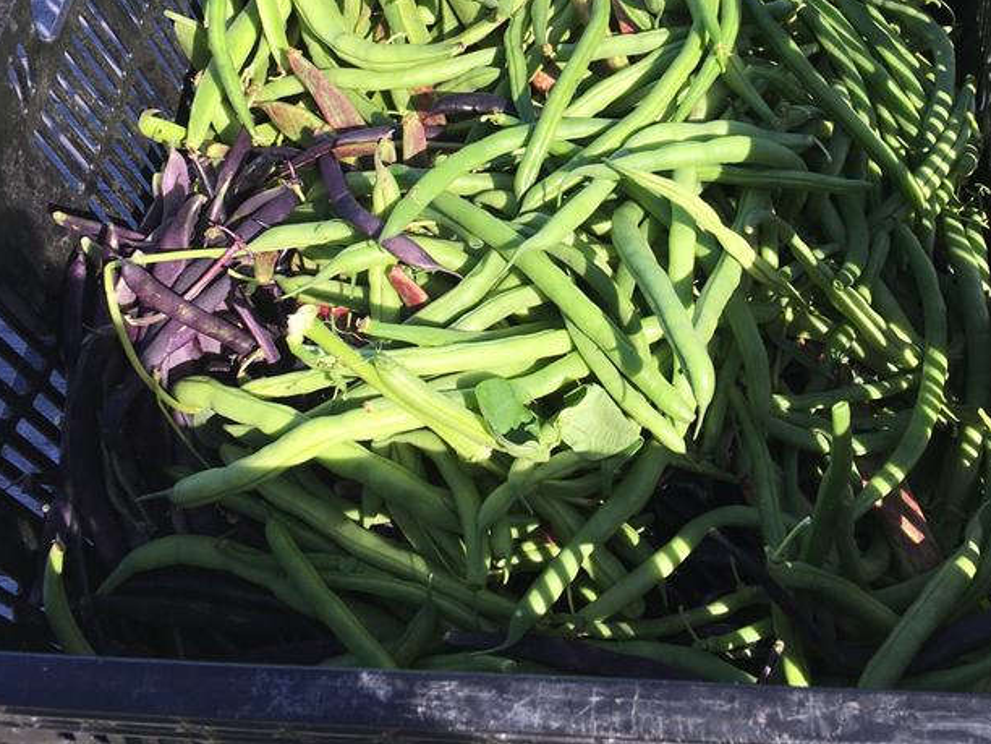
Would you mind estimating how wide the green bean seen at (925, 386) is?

9 millimeters.

